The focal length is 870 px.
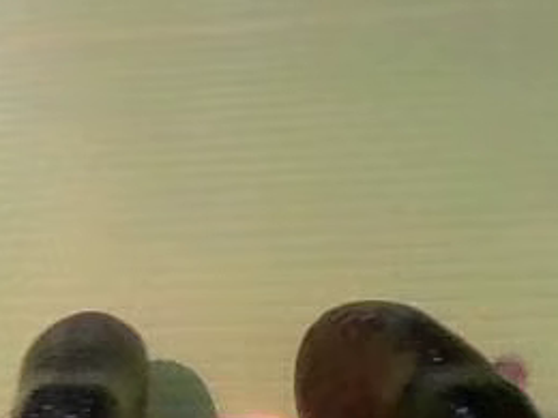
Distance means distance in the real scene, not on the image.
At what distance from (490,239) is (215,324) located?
38 mm

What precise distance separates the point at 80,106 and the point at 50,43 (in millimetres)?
17

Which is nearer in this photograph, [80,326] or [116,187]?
[80,326]

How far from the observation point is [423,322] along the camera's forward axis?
100 mm

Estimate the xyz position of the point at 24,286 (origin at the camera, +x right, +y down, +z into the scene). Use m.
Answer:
(-0.035, 0.011, 0.116)

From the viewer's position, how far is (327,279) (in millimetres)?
113

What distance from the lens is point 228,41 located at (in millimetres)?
145

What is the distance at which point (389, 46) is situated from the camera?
0.142 m

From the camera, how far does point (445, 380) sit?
81 mm

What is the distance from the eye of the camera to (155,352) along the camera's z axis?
107mm

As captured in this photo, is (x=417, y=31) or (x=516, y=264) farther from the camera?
(x=417, y=31)

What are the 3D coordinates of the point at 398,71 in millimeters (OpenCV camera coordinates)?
(18, -21, 139)

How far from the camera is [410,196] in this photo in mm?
123

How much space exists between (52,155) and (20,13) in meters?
0.036

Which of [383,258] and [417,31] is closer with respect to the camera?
[383,258]

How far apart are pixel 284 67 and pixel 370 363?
0.203ft

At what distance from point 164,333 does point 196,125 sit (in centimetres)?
3.8

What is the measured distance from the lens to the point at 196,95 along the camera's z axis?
0.452ft

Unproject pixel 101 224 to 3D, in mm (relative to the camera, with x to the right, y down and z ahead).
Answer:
(-26, 2, 122)

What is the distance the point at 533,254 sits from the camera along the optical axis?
0.115 m

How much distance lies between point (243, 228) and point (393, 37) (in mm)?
44
